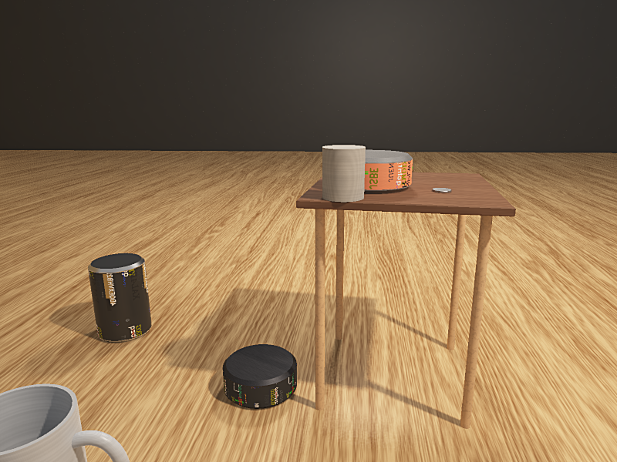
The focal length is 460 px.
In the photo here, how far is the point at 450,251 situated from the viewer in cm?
101.7

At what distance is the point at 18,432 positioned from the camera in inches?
14.15

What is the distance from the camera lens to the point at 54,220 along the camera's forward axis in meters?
1.31

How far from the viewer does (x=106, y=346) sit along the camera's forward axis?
0.63 m

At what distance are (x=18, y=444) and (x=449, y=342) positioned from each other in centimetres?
48.7

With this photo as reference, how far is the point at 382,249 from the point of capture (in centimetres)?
103.6

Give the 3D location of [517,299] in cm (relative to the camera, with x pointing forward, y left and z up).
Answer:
(76.7, -35.2, -11.6)

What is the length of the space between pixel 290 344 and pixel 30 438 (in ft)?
1.08

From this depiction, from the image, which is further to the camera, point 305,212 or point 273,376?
point 305,212

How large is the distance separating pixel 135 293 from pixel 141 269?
1.36 inches

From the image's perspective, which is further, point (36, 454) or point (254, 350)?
point (254, 350)

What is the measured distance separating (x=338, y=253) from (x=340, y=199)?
20.5cm

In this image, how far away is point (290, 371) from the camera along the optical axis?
1.667 feet

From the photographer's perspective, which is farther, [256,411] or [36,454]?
[256,411]

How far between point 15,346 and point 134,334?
0.16 m

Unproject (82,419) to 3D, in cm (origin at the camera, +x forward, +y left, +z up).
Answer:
(48.3, 23.9, -20.0)

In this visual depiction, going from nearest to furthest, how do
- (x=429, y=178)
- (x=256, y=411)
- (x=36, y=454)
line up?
(x=36, y=454), (x=256, y=411), (x=429, y=178)

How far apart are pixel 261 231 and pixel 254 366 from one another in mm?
690

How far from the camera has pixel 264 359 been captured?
0.53 m

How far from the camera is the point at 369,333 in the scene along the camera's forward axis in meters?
0.66

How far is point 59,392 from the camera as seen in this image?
355 mm

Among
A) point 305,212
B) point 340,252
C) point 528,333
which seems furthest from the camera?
point 305,212

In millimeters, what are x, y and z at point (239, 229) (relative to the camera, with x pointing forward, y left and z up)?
(1207, 183, 5)
